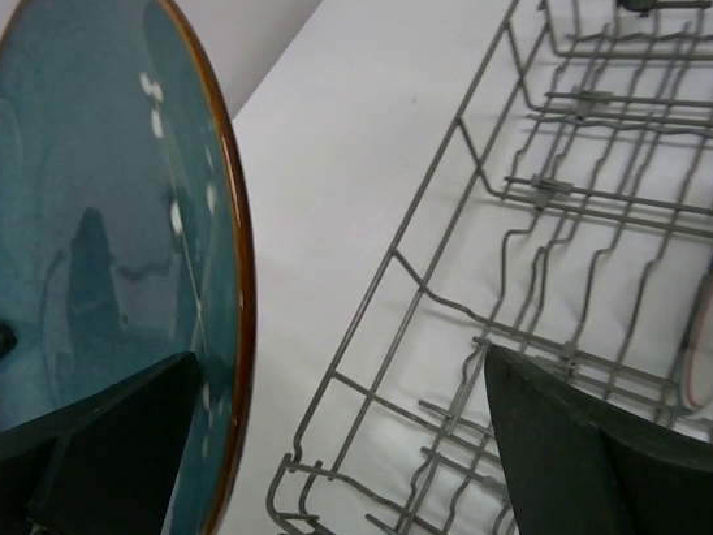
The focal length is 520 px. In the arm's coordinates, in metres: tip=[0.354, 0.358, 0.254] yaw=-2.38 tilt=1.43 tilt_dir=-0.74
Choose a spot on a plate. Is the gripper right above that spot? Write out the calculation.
Plate: pixel (96, 238)
Going straight down, the gripper lands at: (511, 487)
Error right in the picture ≈ -0.082 m
Error up in the picture ≈ 0.050 m
Picture right, in the arm's axes = (cos(yaw), sin(yaw)) = (cos(-2.38), sin(-2.38)) = (-0.724, -0.690)
Picture up, in the arm's axes = (-sin(yaw), cos(yaw)) = (0.690, -0.724)
Move = error right * picture right + error up * picture up = -0.082 * (-0.724, -0.690) + 0.050 * (0.690, -0.724) = (0.094, 0.020) m
New position = tip + move = (0.354, 0.358) + (0.094, 0.020) = (0.448, 0.378) m
Distance to move = sqrt(0.094^2 + 0.020^2) = 0.096 m
Lined up (within 0.02 m)? 0.096 >= 0.02, so no
